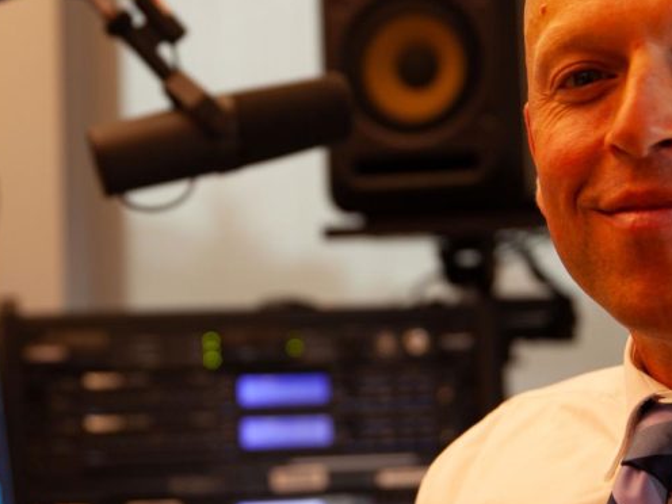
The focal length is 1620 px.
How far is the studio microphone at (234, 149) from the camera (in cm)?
140.1
